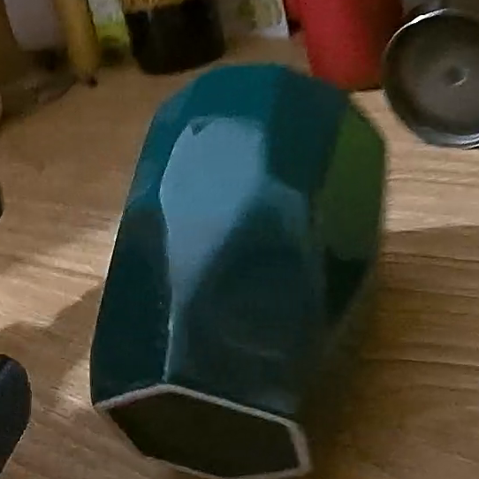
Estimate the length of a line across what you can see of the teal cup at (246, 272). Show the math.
True size: about 5.4 cm
Edges: (117, 234), (356, 305)
Size in the image = sqrt((356 - 117)^2 + (305 - 234)^2) = 249 px
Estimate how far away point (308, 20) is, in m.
0.296
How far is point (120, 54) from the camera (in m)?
0.436
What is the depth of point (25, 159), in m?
0.314
